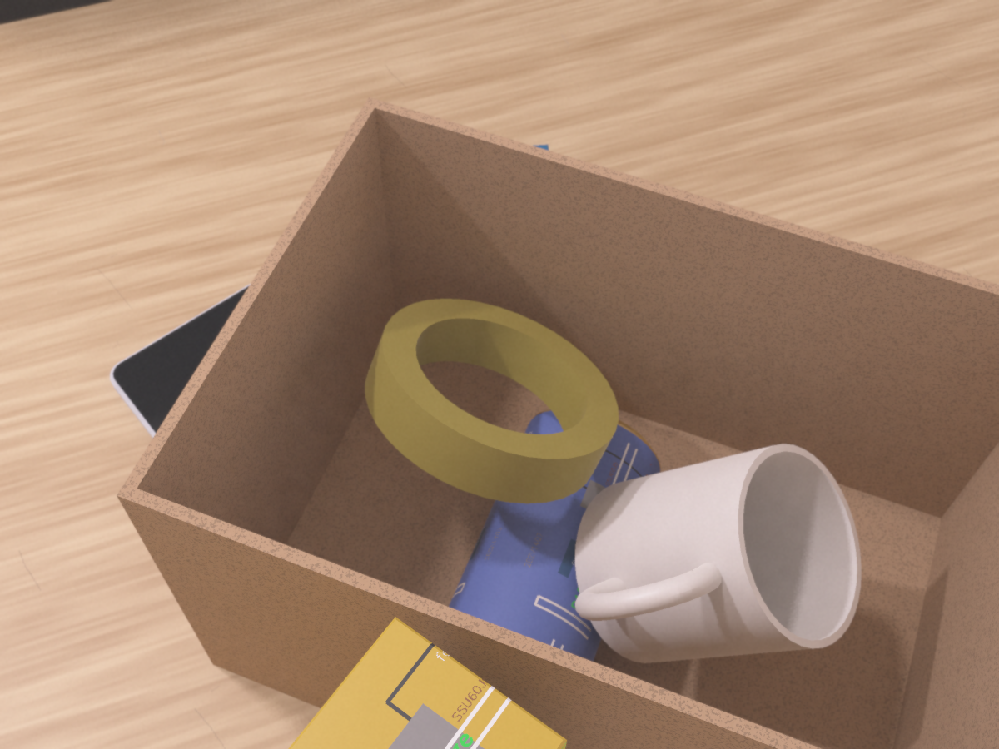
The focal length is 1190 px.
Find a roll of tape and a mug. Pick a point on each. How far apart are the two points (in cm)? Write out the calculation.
Roll of tape: at (473, 440), depth: about 44.8 cm
Mug: at (713, 562), depth: about 43.6 cm
Gap across the image: about 9.9 cm
Depth gap = 44.8 - 43.6 = 1.2 cm
Total distance = sqrt(gap across the image^2 + depth gap^2) = sqrt(9.9^2 + 1.2^2) = 10.0 cm
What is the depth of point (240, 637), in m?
0.48
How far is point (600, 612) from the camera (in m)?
0.43
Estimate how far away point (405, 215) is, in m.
0.55
